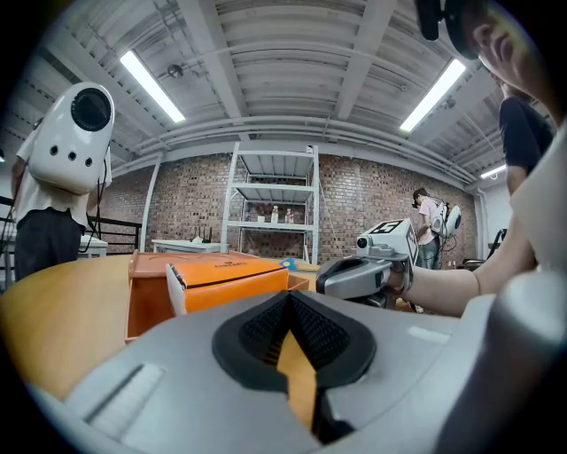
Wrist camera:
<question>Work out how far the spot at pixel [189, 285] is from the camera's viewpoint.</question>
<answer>Its depth is about 0.117 meters.</answer>
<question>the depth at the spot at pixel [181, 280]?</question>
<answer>0.122 meters from the camera.</answer>
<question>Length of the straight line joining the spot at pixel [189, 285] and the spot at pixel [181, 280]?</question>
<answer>That's roughly 0.016 meters.</answer>
